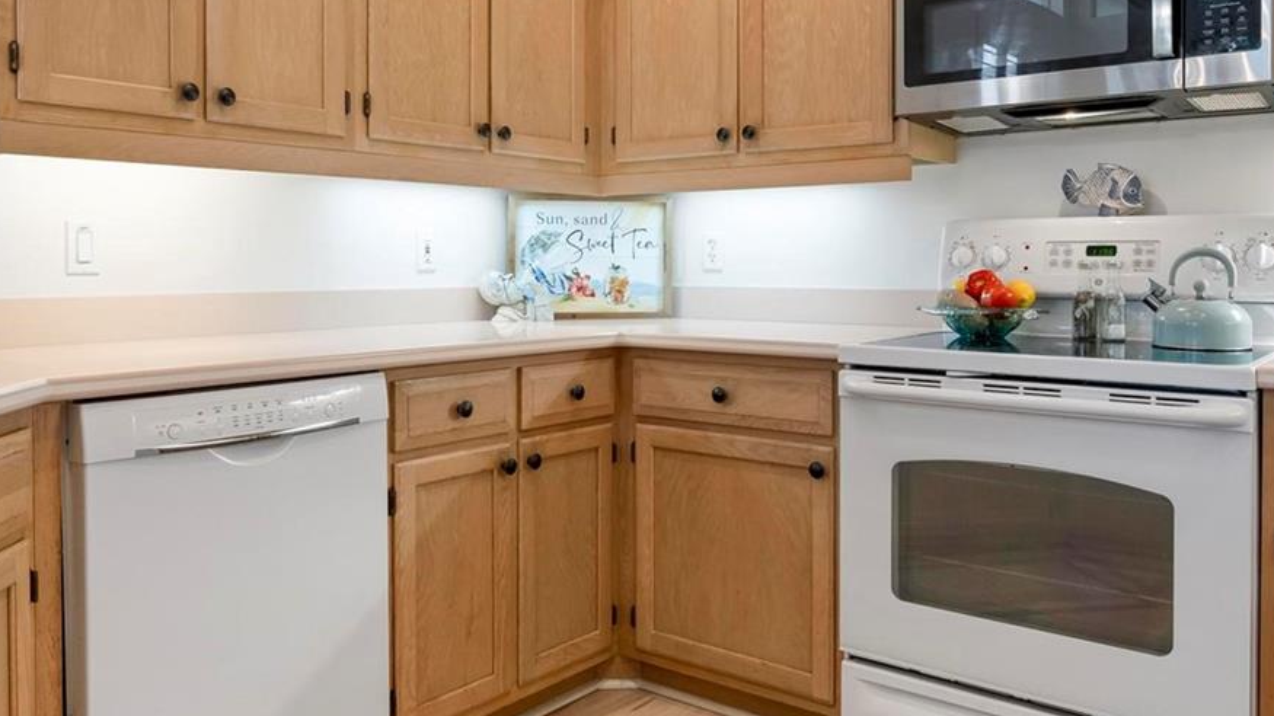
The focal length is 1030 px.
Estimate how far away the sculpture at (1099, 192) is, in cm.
249.8
